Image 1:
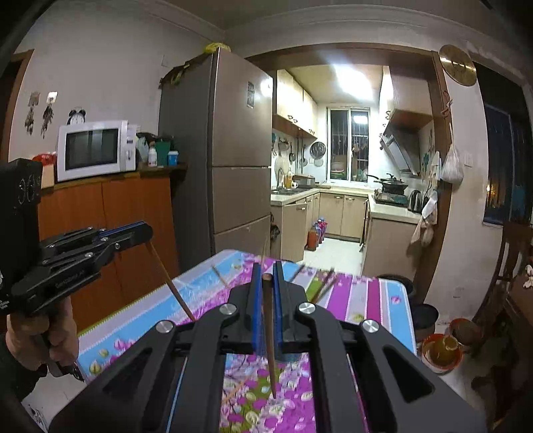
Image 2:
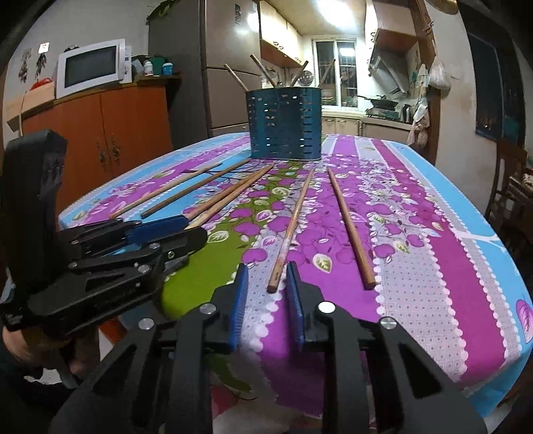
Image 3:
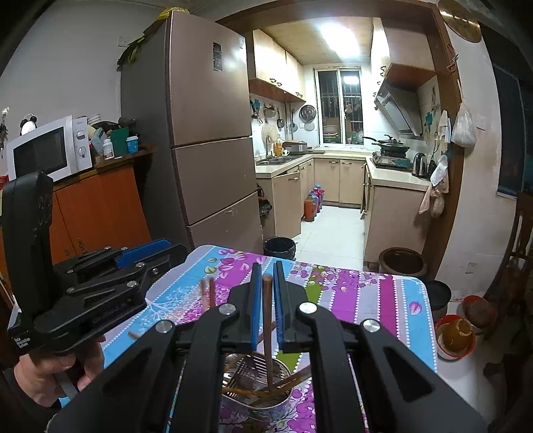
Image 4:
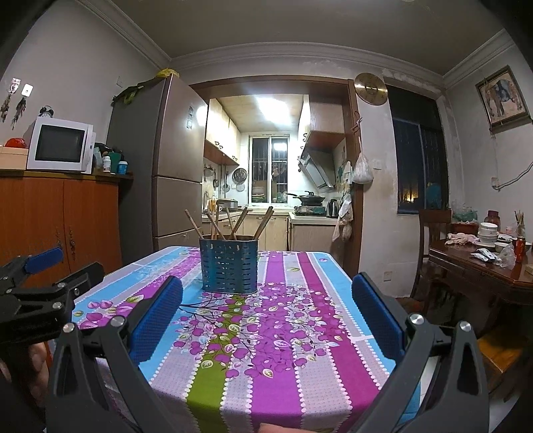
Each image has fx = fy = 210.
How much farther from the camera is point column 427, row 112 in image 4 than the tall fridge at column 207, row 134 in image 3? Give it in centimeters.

66 centimetres

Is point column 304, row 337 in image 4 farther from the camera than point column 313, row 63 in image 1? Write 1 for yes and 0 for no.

0

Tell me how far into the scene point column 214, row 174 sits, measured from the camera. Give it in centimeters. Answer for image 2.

31 centimetres

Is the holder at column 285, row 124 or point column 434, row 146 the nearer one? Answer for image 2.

the holder at column 285, row 124

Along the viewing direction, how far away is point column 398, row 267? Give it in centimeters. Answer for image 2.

13 centimetres

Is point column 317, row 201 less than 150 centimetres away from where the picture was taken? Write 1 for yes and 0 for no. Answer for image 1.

0

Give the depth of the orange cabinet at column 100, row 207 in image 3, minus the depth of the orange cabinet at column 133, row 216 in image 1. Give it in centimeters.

-19 centimetres

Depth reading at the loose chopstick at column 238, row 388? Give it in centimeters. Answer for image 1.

28 centimetres

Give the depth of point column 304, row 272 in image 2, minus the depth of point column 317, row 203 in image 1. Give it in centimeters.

-291 centimetres

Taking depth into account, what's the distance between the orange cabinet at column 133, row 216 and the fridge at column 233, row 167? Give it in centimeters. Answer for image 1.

59 centimetres

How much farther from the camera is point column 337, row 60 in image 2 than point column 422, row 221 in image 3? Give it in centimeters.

137 centimetres

